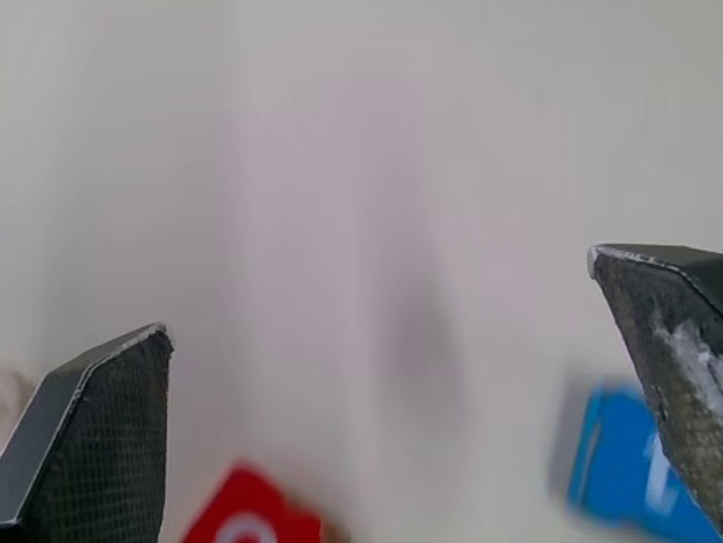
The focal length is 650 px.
Going by depth from the camera, is the spot at 246,179 the nearer one relative to the spot at 326,537? -> Nope
Work out how far the spot at 453,259 is from the camera's viewpoint. -> Approx. 180 mm
What's the camera's distance to the spot at 113,211? -> Approx. 170 mm
Give the 3D distance separating the spot at 162,444 and the spot at 403,313. -> Approx. 90 mm
What distance is the spot at 401,300 from the camera at? -> Approx. 173 mm
Who is nearer to the camera, the spot at 162,444 or the spot at 403,313? -> The spot at 162,444
